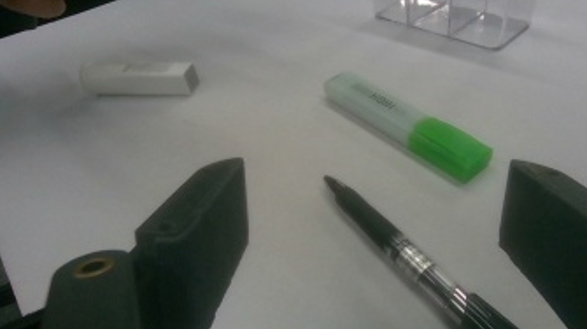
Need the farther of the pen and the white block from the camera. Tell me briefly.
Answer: The white block lies farther out.
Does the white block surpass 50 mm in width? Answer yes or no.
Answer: no
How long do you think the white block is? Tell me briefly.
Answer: My estimate is 94 mm.
